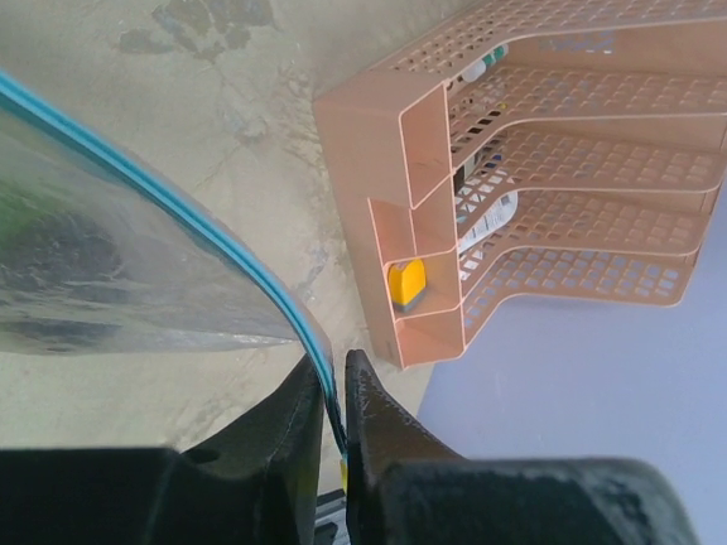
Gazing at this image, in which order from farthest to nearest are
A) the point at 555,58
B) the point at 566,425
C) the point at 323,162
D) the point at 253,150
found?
1. the point at 566,425
2. the point at 555,58
3. the point at 323,162
4. the point at 253,150

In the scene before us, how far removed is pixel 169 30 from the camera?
0.294 m

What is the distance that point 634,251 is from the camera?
21.67 inches

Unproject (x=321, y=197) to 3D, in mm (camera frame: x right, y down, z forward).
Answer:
(-38, -68, 444)

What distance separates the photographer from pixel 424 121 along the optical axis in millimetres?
409

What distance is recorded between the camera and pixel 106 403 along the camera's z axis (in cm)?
33.5

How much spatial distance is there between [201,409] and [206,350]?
55mm

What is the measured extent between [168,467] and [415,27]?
0.511 meters

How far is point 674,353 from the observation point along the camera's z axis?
628mm

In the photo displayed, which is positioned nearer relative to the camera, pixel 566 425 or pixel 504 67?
pixel 504 67

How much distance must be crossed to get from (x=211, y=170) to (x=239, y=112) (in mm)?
46

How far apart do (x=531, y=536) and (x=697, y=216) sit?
0.661m

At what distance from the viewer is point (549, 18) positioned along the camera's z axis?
1.509ft

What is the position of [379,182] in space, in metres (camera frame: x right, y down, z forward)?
(0.013, -0.074, 0.406)

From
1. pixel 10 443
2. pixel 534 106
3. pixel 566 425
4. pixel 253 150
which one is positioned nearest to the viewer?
pixel 10 443

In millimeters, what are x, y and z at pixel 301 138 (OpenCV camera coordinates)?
(-51, -110, 404)

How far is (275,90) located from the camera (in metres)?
0.369

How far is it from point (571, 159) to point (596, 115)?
0.323 ft

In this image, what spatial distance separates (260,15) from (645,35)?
384 millimetres

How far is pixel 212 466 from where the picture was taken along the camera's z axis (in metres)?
0.066

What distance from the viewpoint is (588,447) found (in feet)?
2.182

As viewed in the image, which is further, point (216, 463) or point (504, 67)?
point (504, 67)

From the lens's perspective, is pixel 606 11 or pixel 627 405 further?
pixel 627 405
